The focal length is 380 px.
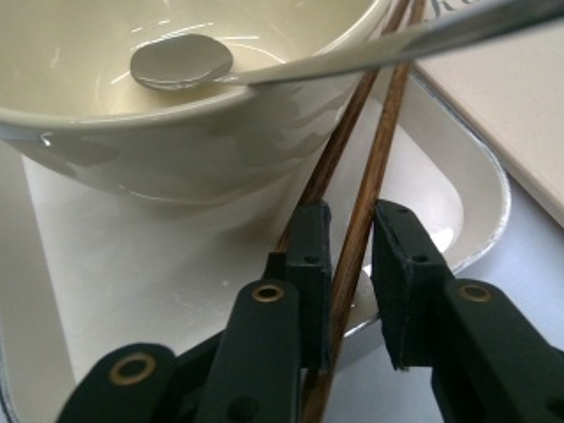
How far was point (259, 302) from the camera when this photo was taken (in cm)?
6.6

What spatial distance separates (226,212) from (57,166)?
0.055 m

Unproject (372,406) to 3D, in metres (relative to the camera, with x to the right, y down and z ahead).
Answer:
(0.025, 0.053, 0.101)

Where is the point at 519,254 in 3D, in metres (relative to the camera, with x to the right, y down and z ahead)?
(0.077, 0.014, 0.119)

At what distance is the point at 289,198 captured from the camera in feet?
0.435

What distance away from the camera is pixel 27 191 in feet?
0.463

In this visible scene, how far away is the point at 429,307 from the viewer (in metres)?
0.070

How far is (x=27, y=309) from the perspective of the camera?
0.366ft

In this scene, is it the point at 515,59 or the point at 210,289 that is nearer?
the point at 210,289

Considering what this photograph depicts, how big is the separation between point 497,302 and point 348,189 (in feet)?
0.227

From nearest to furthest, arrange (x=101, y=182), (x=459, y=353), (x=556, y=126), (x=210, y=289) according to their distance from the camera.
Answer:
(x=459, y=353)
(x=101, y=182)
(x=210, y=289)
(x=556, y=126)

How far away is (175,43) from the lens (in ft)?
0.486

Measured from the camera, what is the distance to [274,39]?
0.496 feet

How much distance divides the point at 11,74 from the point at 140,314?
0.076m

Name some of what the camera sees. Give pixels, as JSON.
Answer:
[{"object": "wooden chopsticks", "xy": [374, 177]}]

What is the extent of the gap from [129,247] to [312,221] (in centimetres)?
6.9

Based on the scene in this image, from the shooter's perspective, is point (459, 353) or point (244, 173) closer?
point (459, 353)

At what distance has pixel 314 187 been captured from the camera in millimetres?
126
